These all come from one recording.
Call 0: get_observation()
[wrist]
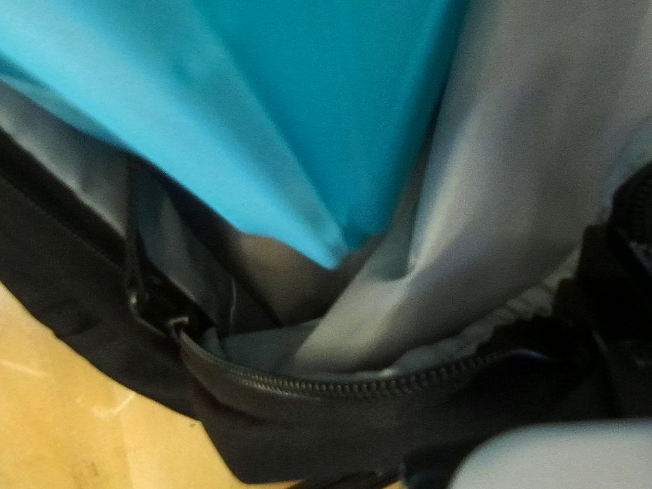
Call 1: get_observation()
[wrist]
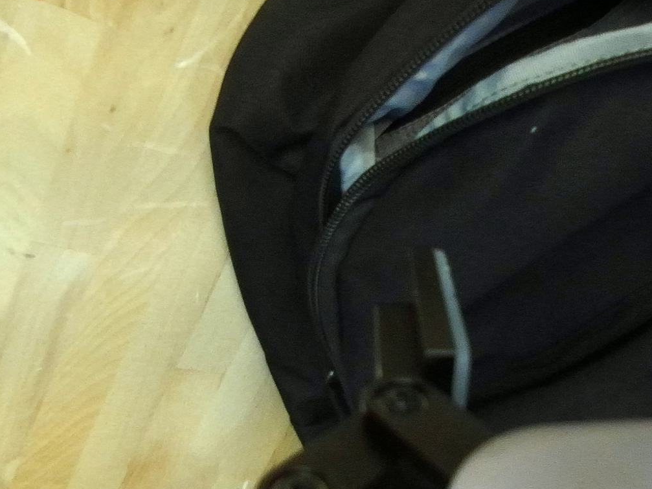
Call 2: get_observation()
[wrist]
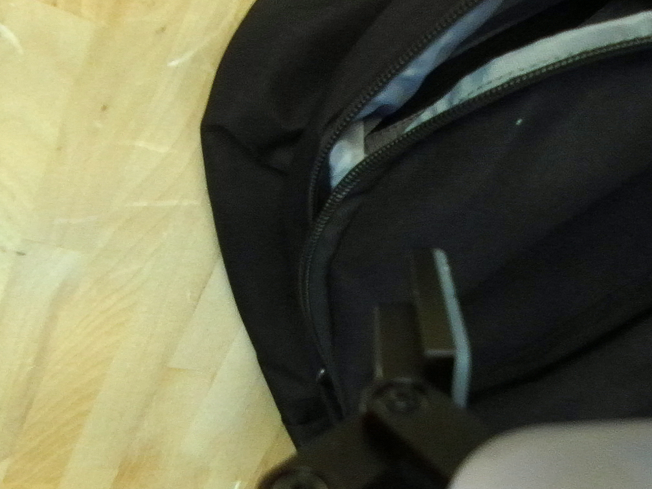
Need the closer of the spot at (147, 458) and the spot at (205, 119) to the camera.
The nearer one is the spot at (205, 119).
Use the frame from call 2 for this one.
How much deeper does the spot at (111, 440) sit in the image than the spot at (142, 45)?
98mm farther.
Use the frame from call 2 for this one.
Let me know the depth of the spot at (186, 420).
Looks like 379mm.
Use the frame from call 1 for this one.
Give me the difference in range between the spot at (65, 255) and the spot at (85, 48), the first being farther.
About 40mm further away.
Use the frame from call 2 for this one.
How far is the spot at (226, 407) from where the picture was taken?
Its depth is about 385mm.
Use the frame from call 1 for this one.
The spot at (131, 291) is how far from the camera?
That's 320mm.
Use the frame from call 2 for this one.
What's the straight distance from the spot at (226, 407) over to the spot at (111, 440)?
Around 62mm, point to point.
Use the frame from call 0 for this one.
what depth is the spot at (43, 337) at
Looks like 307mm.
